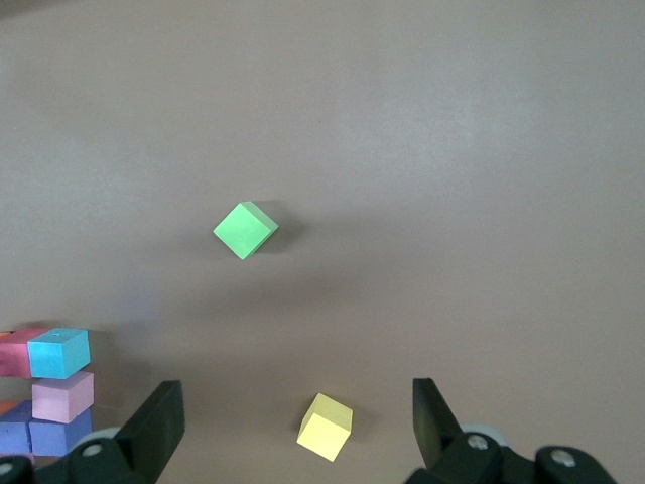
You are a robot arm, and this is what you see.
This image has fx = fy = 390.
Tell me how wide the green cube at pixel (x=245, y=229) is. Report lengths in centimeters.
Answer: 7 centimeters.
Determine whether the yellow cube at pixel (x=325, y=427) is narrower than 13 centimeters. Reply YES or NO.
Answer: YES.
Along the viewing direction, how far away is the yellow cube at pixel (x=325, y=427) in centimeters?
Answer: 59 centimeters.
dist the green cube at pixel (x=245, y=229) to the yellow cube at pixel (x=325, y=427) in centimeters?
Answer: 32 centimeters.
